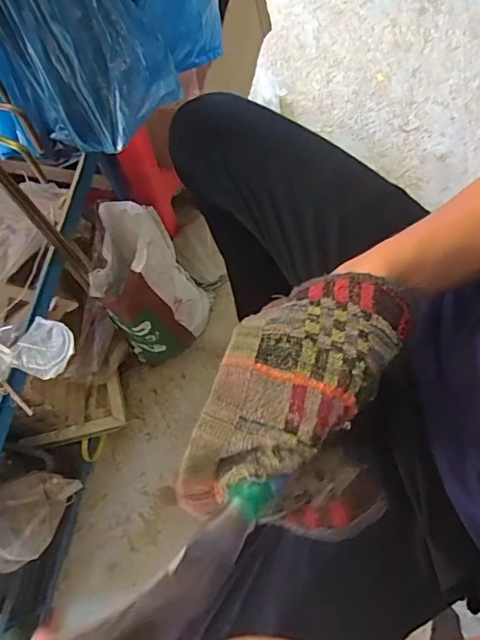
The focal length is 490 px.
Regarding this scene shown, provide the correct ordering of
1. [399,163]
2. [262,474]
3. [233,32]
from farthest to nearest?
[399,163]
[233,32]
[262,474]

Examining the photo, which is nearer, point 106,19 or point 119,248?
point 106,19

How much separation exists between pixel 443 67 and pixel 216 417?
1.36m

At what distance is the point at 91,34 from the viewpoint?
1.259ft

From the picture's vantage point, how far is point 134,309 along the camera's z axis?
0.82 m

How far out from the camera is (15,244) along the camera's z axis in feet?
2.33

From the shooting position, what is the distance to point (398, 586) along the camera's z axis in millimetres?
454

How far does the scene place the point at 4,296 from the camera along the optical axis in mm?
874

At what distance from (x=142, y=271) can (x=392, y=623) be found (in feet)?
1.87

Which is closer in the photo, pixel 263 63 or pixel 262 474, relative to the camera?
pixel 262 474

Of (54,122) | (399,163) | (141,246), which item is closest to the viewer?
(54,122)

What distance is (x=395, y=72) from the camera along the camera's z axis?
1.28m

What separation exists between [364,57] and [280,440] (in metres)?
1.33

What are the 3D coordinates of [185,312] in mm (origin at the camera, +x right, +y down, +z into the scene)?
(-106, -14, 956)

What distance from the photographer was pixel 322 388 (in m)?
0.26

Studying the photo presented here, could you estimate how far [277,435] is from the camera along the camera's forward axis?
0.24 meters

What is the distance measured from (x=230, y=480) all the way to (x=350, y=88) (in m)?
1.27

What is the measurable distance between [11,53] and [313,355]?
34.6 centimetres

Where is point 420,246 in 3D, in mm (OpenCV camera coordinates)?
(128, -52, 345)

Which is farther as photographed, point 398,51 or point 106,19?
point 398,51

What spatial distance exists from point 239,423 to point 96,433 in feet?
2.62

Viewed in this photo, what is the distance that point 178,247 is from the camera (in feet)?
3.54

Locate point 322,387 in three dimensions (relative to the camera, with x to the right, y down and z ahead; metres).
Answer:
(0.044, 0.036, 0.261)
